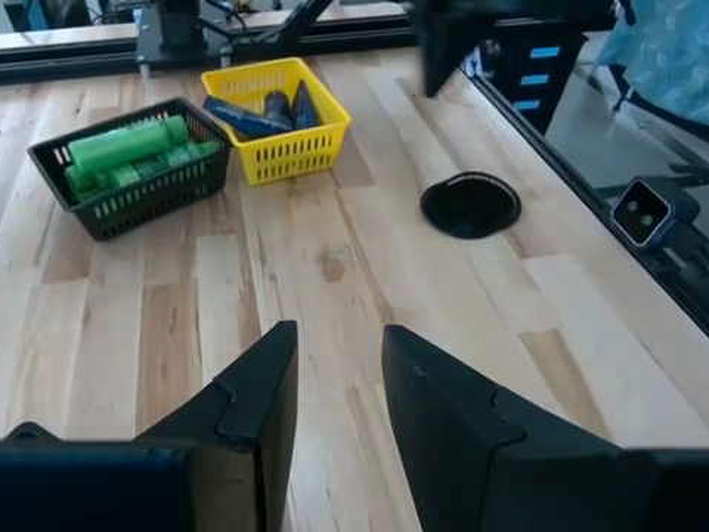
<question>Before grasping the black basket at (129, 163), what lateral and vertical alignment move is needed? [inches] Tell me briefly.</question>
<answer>Translate 6.2 in left and 0.1 in up.</answer>
